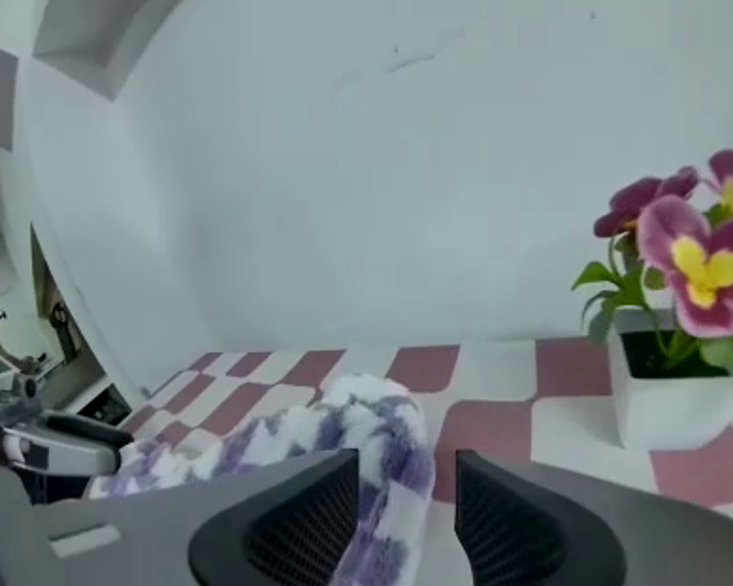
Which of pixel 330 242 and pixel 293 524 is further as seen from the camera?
pixel 330 242

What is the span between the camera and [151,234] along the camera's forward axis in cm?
52.9

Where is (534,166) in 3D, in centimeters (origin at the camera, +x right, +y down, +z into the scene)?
(15.2, -12.0, 22.6)

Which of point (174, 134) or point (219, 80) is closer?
point (219, 80)

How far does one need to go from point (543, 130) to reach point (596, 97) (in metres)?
0.06

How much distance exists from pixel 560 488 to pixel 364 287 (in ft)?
1.04

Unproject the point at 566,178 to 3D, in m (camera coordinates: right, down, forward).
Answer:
(0.180, -0.110, 0.216)

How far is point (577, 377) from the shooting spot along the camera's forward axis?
179mm

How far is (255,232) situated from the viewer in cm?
40.9

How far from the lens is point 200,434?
0.927 ft

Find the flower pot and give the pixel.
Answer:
[696, 347]

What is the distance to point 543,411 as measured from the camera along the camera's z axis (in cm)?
16.7

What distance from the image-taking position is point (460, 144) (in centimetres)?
24.9

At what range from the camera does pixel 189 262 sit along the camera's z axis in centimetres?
52.0

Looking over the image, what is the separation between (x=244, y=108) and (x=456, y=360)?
1.322 ft

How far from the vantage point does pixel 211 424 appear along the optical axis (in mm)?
293

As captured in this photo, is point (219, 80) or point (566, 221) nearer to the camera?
point (566, 221)

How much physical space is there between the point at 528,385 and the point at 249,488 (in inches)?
8.11
